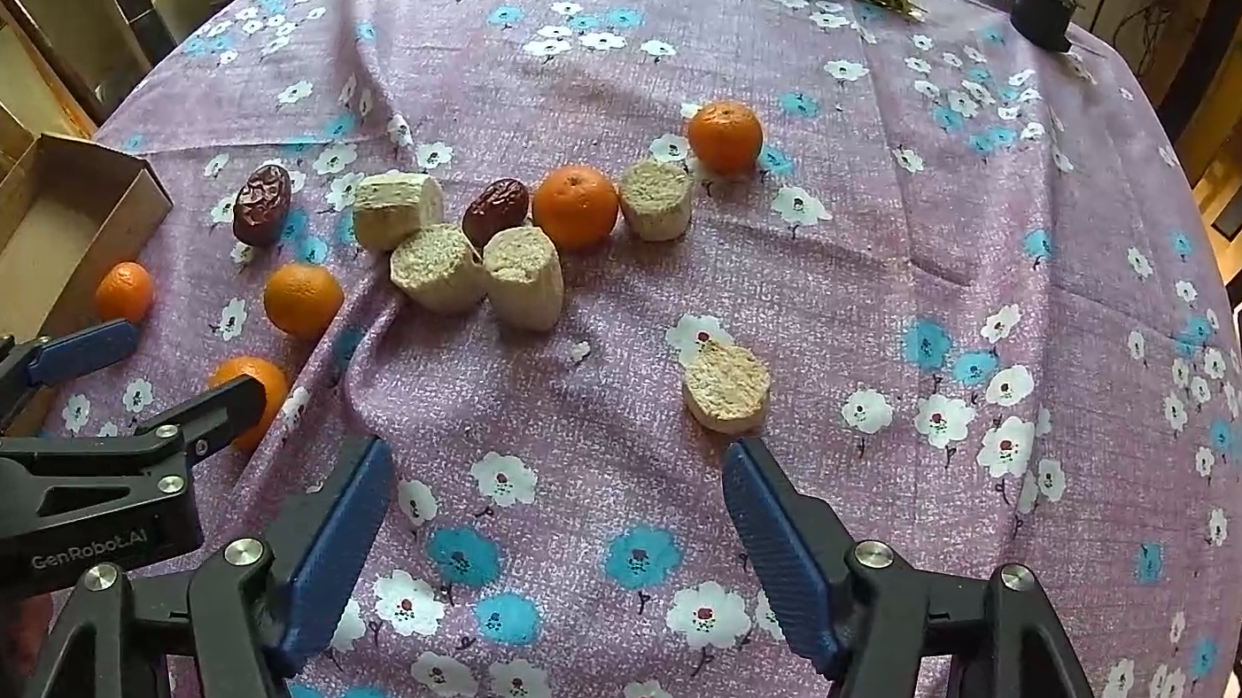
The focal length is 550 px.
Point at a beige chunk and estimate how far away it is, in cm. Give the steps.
Location: (522, 259)
Edges: (518, 226), (528, 329)
Apparent span = √((528 − 518)² + (329 − 226)²) = 103 px
Actual span ≈ 3.7 cm
Distance from the camera = focal length × actual span ÷ apparent span = 550 × 3.7 ÷ 103 = 19.8 cm
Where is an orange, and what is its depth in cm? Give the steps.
Location: (576, 203)
Edges: (546, 176), (607, 237)
Apparent span = √((607 − 546)² + (237 − 176)²) = 86 px
Actual span ≈ 3.4 cm
Distance from the camera = focal length × actual span ÷ apparent span = 550 × 3.4 ÷ 86 = 21.7 cm
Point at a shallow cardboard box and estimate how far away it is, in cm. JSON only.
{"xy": [94, 199], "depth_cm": 27.8}
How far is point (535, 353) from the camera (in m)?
0.20
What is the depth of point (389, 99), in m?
0.26
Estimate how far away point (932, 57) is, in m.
0.28
